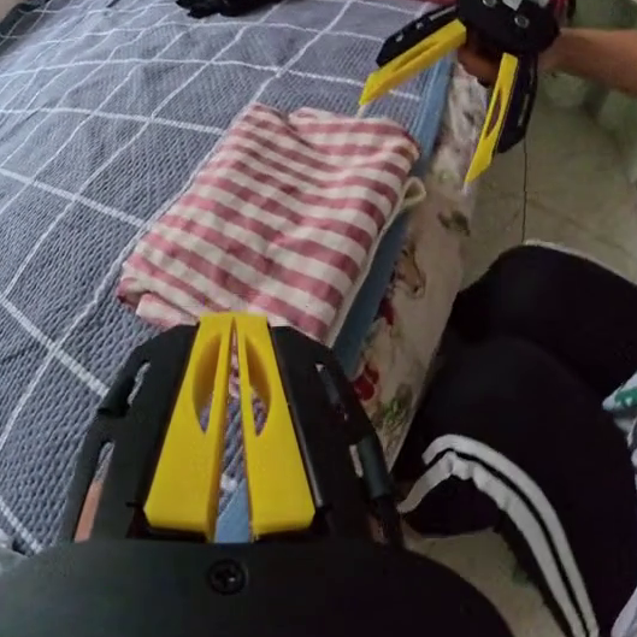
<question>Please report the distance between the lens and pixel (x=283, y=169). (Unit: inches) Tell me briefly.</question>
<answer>The distance between the lens and pixel (x=283, y=169) is 12.7 in.</answer>
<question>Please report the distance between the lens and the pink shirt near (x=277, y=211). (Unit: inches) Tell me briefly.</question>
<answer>The distance between the lens and the pink shirt near (x=277, y=211) is 11.8 in.</answer>
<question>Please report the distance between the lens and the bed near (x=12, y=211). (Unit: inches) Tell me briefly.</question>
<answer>The distance between the lens and the bed near (x=12, y=211) is 14.4 in.</answer>
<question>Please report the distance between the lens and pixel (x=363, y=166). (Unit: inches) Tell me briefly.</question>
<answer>The distance between the lens and pixel (x=363, y=166) is 12.2 in.</answer>
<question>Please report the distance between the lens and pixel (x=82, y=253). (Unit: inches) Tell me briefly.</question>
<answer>The distance between the lens and pixel (x=82, y=253) is 13.0 in.</answer>
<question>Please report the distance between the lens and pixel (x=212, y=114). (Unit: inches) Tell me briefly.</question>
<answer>The distance between the lens and pixel (x=212, y=114) is 16.5 in.</answer>
